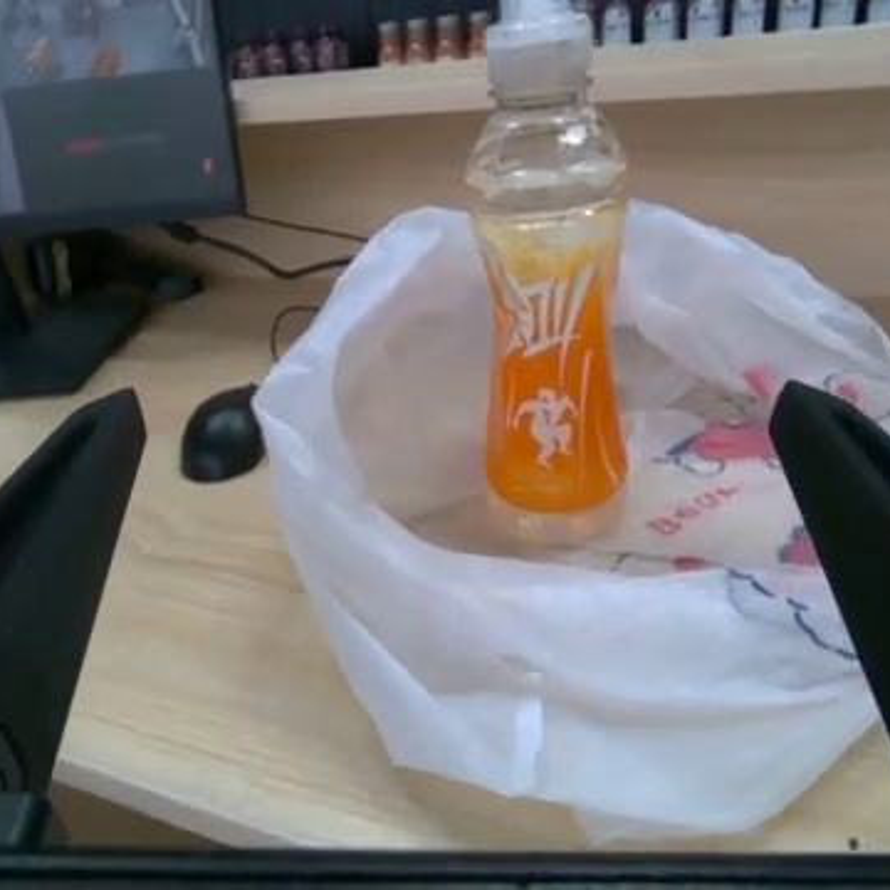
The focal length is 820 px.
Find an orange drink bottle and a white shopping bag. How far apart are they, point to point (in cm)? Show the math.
Orange drink bottle: at (547, 164), depth ≈ 30.2 cm
White shopping bag: at (619, 678), depth ≈ 27.2 cm
Offset across the image ≈ 18.3 cm
Depth offset = 30.2 − 27.2 = 3.0 cm
Distance = √(offset across the image² + depth offset²) = √(18.3² + 3.0²) = 18.5 cm
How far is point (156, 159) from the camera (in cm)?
57.2
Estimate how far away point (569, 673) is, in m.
0.27
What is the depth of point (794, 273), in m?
0.42
